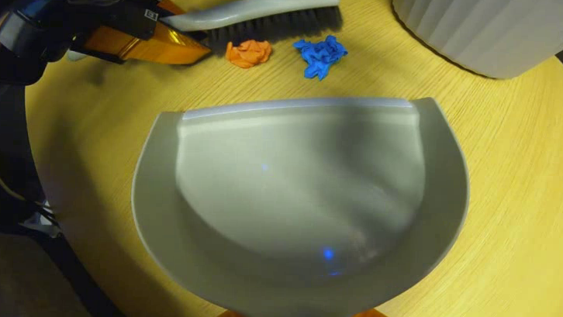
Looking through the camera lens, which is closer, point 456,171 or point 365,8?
point 456,171

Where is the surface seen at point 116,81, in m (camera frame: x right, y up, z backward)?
(-0.216, 0.122, -0.258)

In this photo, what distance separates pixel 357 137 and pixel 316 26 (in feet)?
0.544

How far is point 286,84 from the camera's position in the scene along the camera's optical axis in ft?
0.715

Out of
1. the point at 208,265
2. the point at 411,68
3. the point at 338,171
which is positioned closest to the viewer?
the point at 208,265

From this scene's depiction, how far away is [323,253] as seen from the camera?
5.77 inches

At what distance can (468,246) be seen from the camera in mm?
151

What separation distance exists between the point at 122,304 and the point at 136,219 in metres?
0.157

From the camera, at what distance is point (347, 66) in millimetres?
217

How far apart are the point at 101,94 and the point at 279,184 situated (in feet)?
0.934

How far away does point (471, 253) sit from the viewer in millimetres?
148

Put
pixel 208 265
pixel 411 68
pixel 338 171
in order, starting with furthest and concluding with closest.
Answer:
pixel 411 68 > pixel 338 171 > pixel 208 265

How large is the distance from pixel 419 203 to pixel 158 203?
0.179 m

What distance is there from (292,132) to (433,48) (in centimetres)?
19.6

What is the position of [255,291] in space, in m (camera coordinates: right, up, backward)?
(-0.016, -0.086, -0.123)

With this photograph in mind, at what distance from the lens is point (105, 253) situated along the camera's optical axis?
192 mm

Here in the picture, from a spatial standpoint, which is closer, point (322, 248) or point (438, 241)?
point (438, 241)

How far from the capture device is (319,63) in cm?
21.0

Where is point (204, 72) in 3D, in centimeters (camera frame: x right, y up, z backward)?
(-8.1, 10.4, -23.6)

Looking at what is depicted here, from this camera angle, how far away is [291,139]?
0.179 m

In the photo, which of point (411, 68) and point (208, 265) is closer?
point (208, 265)

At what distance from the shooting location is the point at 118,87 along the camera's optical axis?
254 millimetres

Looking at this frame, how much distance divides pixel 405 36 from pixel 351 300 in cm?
29.0
